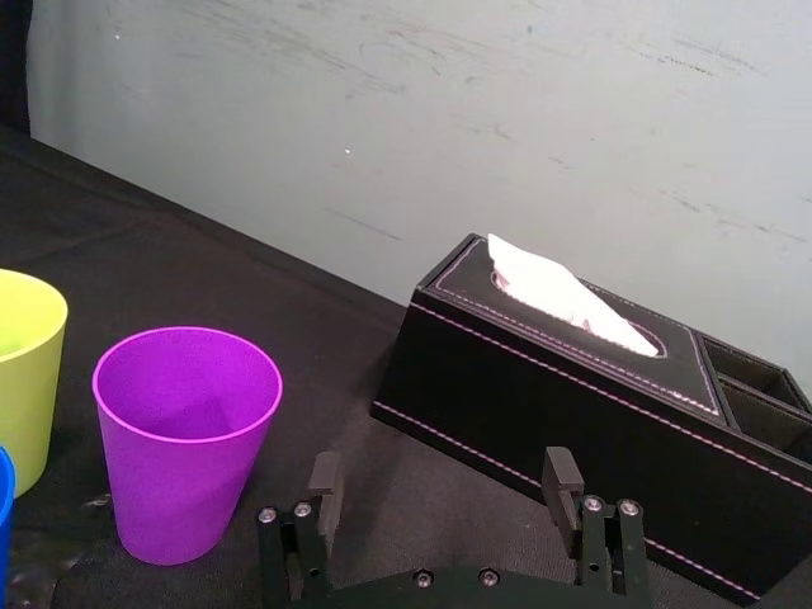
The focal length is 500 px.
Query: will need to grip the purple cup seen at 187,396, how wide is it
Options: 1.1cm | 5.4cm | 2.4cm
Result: 5.4cm
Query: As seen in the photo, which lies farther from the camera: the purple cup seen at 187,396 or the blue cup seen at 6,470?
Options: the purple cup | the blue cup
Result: the purple cup
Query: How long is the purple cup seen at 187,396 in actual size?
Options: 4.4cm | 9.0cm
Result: 9.0cm
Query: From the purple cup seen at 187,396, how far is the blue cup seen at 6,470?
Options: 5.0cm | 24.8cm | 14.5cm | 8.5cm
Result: 8.5cm
